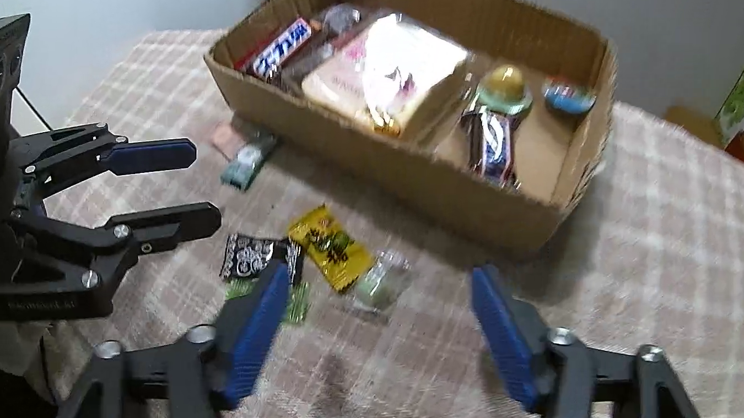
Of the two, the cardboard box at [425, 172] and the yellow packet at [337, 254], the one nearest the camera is the cardboard box.
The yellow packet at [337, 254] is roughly 0.9 in across.
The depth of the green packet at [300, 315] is 6.6 in.
